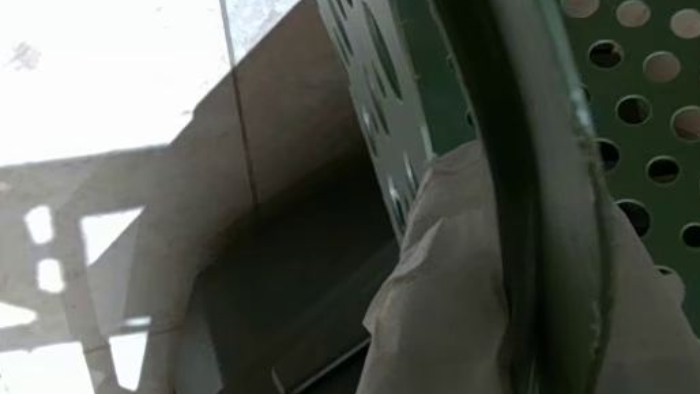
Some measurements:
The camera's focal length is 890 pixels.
Seen from the camera, the spot at (112, 149) lies further off than the spot at (268, 376) by about 4.7 inches.
Seen from the camera, the spot at (334, 216) lies further off than the spot at (273, 383) by about 5.0 inches.
Seen from the camera, the spot at (67, 308) lies further off than the spot at (55, 38) by about 5.2 inches.
